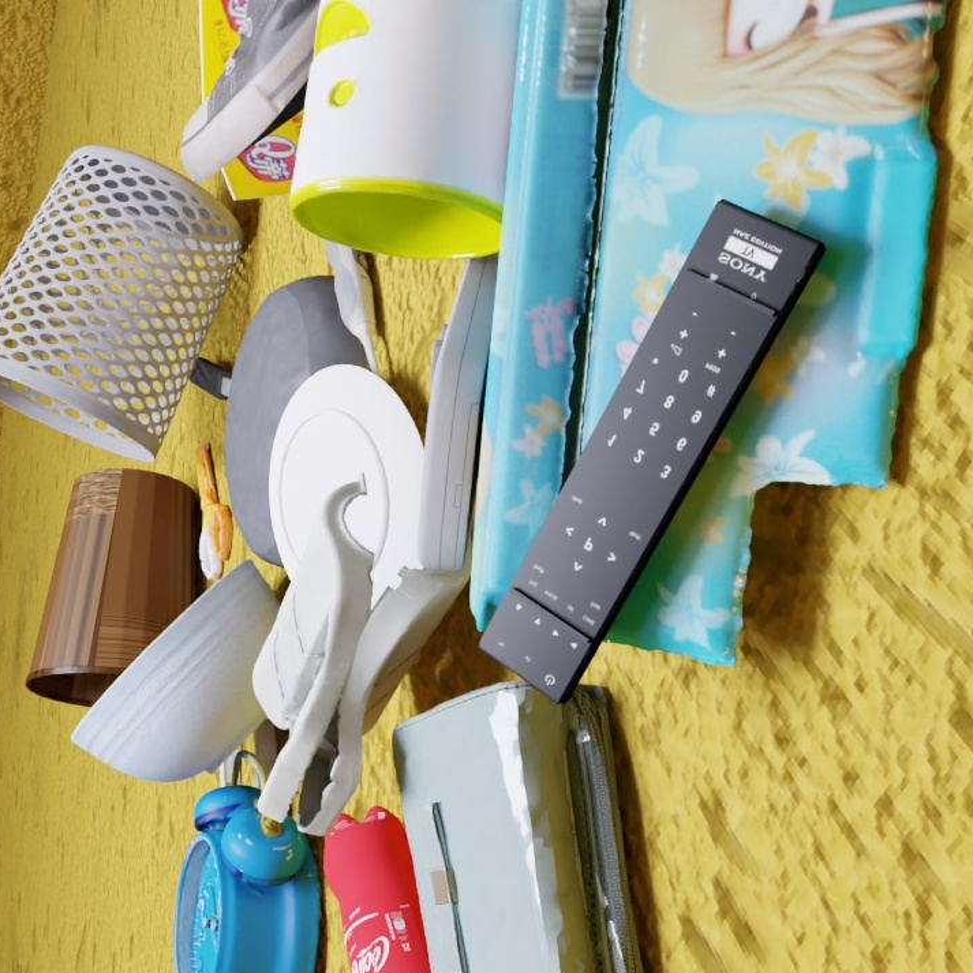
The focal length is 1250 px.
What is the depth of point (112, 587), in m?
0.927
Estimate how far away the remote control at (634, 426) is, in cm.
33.8
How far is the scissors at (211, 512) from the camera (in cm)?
97.0
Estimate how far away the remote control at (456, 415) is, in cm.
45.7
